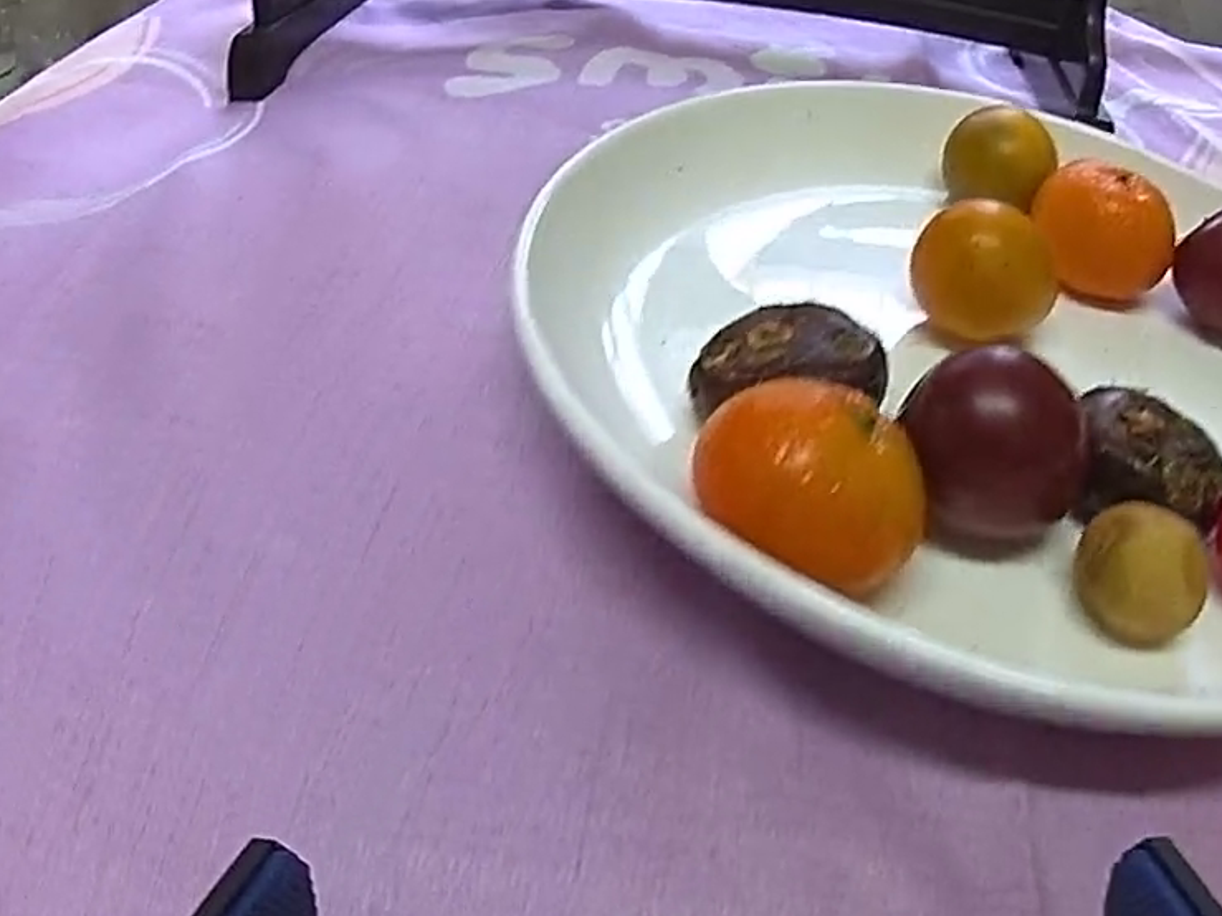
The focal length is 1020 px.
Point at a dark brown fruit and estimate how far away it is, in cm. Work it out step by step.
Position in the image: (817, 341)
Opposite edges: (693, 364), (884, 350)
Size in the image = √((884 - 693)² + (364 - 350)²) = 192 px
True size ≈ 4.1 cm
Distance = focal length · true size / size in the image = 1020 · 4.1 / 192 = 21.8 cm
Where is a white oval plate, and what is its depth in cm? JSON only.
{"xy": [706, 207], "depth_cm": 28.5}
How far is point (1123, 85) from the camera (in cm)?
41.8
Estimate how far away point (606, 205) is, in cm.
25.9
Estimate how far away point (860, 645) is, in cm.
15.7
